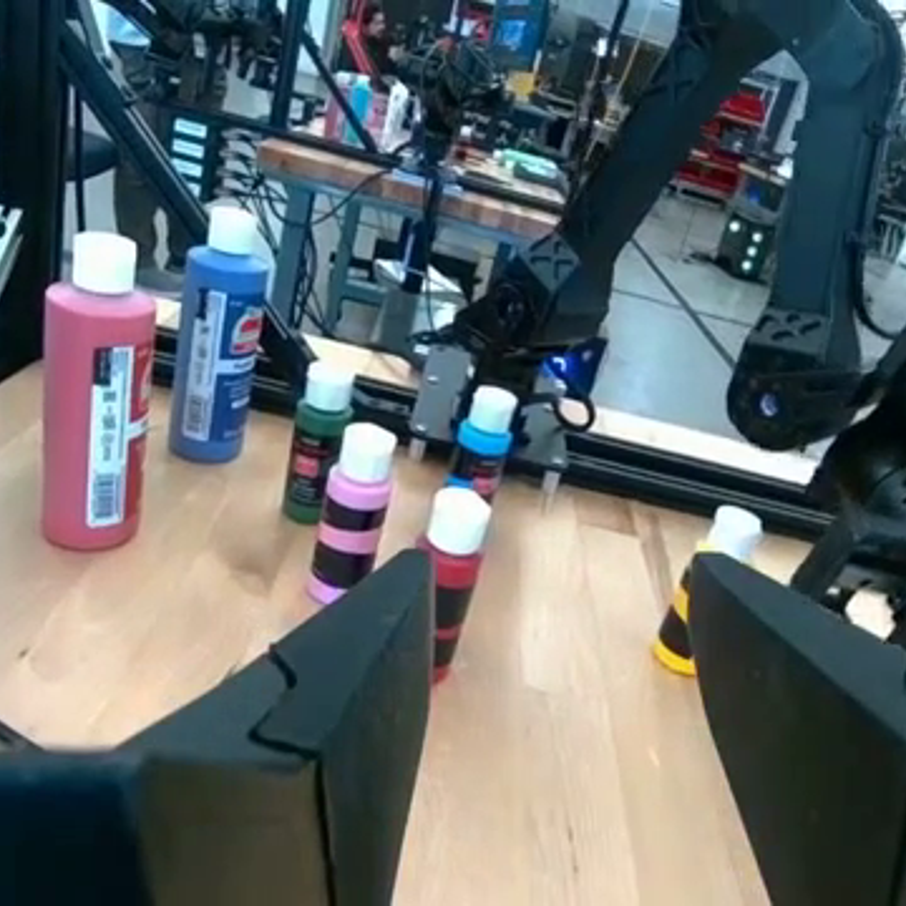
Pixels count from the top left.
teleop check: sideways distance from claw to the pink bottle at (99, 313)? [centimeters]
19.6 cm to the left

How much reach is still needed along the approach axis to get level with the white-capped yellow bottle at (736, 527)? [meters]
0.303 m

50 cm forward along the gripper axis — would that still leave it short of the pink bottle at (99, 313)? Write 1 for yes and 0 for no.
0

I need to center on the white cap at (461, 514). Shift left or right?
left

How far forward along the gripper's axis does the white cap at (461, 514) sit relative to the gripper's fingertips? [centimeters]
24.7 cm

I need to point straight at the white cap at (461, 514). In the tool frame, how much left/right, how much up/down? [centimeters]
2.7 cm to the left, 10.6 cm down

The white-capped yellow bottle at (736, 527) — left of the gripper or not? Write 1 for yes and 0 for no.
0

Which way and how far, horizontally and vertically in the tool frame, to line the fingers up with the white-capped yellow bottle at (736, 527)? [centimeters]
11.9 cm to the right, 14.0 cm down

